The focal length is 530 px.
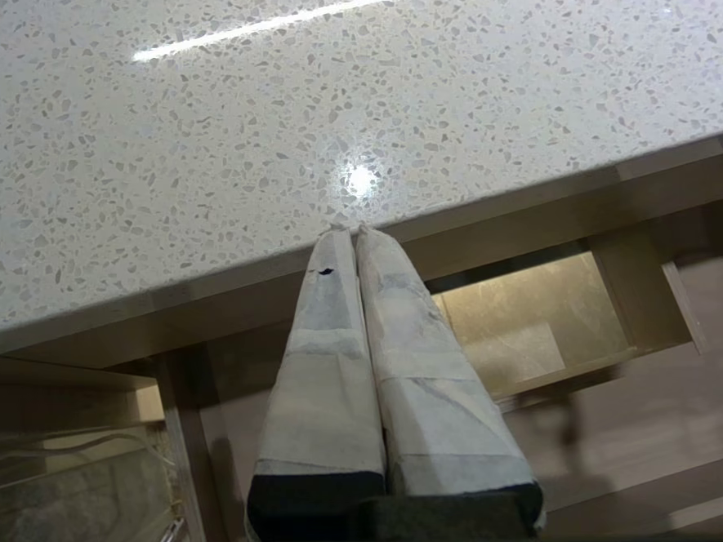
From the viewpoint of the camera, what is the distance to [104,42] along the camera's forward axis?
233mm

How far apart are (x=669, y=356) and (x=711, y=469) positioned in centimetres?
16.4

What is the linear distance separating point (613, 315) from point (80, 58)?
32.79 inches

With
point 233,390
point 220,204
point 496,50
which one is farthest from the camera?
point 233,390

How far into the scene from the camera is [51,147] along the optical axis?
0.218 meters

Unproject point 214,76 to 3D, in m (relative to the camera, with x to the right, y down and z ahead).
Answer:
(-0.067, -0.088, 0.231)

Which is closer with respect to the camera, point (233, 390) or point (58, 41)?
point (58, 41)

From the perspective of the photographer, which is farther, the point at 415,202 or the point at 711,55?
the point at 711,55

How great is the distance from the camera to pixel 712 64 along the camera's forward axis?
9.94 inches

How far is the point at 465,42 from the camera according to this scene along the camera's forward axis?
245mm

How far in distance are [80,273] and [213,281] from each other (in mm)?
54

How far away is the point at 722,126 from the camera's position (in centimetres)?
24.5

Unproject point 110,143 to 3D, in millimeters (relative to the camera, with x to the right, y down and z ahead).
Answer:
(-110, -56, 220)

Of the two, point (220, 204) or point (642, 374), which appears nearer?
point (220, 204)

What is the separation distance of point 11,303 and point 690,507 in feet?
2.674

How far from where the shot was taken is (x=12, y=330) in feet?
0.662

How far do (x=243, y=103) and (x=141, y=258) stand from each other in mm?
82

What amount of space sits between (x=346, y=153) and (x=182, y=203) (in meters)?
0.073

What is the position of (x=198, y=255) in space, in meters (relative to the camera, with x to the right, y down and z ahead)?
(-0.068, -0.006, 0.209)

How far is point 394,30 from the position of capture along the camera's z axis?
9.60 inches

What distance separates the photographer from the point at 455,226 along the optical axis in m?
0.248

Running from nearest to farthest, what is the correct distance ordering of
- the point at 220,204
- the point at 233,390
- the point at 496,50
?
1. the point at 220,204
2. the point at 496,50
3. the point at 233,390

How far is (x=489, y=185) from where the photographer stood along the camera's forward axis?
0.227 metres
